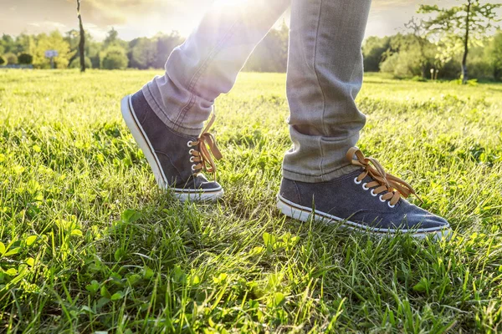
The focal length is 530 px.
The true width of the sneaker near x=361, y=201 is 114 mm.
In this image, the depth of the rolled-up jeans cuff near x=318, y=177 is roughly 860 mm.
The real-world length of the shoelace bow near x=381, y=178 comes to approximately 142 mm.
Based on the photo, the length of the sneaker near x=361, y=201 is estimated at 270 mm.
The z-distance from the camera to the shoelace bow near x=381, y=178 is 857 mm.
